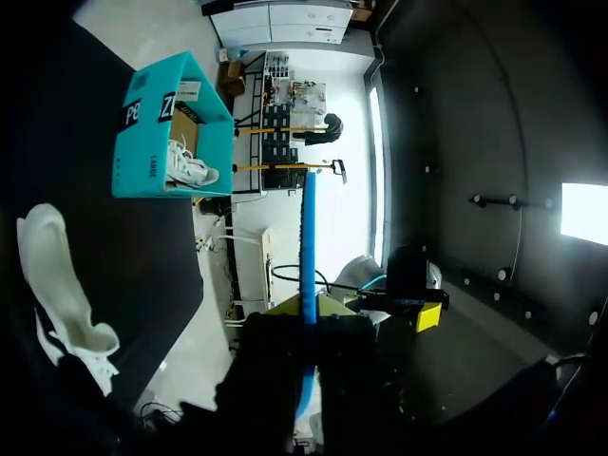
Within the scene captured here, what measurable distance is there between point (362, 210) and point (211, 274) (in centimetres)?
261.3

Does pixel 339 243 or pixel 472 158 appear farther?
pixel 339 243

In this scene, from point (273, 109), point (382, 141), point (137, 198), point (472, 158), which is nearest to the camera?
point (137, 198)

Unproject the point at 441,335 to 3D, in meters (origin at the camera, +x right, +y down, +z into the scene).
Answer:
(2.209, 1.869, 2.387)

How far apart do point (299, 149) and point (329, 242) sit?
1634mm

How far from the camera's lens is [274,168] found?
95.22 inches

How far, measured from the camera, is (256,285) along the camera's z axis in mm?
3449

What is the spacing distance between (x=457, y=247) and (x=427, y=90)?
2.597m

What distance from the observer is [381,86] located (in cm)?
266.7

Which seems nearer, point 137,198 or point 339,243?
point 137,198

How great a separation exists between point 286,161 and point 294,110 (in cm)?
101.9

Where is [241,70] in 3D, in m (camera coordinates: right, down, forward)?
(-1.061, -2.433, 2.373)

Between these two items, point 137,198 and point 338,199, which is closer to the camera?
point 137,198

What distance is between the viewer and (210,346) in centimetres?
197.4

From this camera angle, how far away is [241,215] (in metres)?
3.186

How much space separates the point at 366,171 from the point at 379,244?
1.284 metres

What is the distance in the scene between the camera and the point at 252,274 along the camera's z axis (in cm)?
341.3

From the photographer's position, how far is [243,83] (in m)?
2.446

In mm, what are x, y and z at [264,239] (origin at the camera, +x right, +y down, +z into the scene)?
(-614, 231, 2764)

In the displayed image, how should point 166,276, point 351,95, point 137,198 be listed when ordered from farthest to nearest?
point 351,95 > point 166,276 > point 137,198

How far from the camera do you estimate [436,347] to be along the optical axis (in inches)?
95.48

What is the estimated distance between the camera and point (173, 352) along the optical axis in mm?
1183

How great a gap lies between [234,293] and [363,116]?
403.8 centimetres
